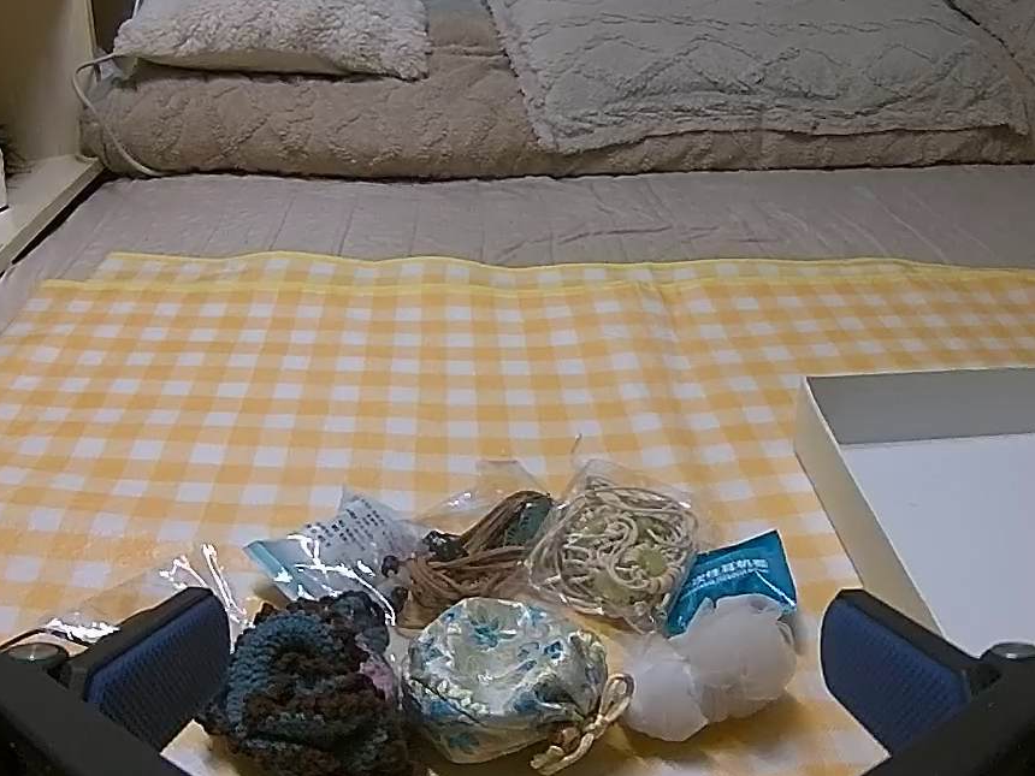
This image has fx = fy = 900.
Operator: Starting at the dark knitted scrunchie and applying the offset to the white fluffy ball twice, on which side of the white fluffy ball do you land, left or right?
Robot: Right.
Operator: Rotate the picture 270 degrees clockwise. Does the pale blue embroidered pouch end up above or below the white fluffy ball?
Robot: Below.
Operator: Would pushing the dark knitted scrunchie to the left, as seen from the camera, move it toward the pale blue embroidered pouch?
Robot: No.
